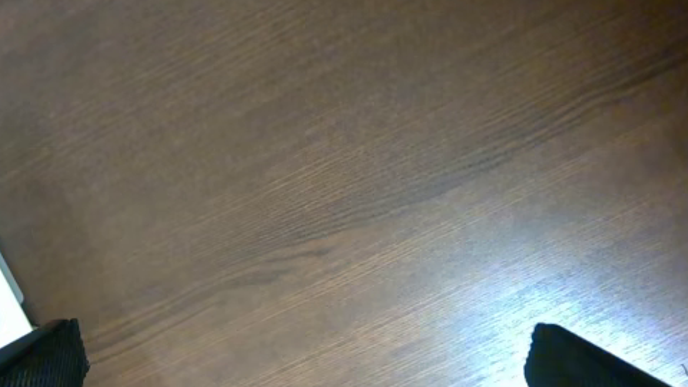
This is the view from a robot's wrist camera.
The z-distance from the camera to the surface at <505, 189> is 395 millimetres.
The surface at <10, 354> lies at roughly 71 millimetres from the camera.
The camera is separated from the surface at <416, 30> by 383 millimetres.
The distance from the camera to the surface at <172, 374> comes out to 388 millimetres.
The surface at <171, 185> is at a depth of 378 millimetres.
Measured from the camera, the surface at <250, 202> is 383 millimetres away.
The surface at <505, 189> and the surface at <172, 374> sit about 318 millimetres from each other.
